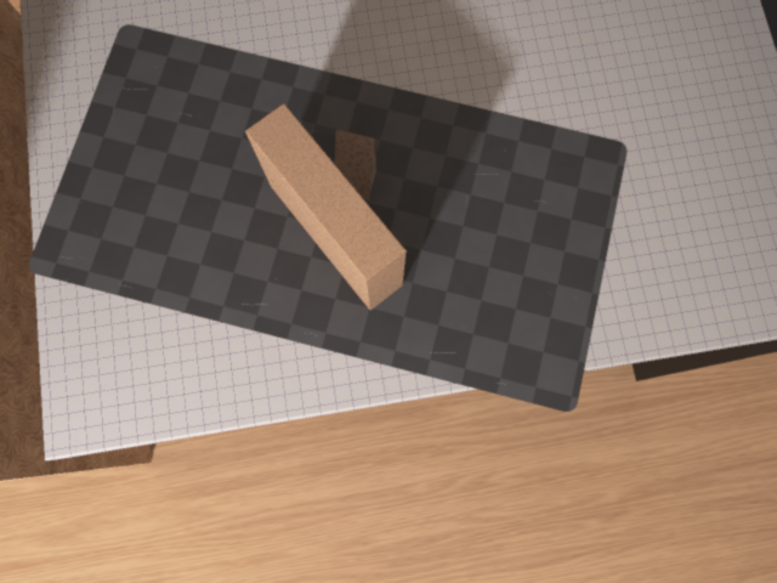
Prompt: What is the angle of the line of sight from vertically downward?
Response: 12°

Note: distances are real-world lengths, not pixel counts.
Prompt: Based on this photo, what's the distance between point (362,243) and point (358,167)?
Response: 159 mm

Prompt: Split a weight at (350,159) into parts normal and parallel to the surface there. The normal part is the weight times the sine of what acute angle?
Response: 23°

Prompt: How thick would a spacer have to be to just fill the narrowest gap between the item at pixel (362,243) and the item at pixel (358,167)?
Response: 8 mm

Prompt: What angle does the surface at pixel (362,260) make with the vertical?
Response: 89°

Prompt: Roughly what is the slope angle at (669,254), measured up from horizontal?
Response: 0°

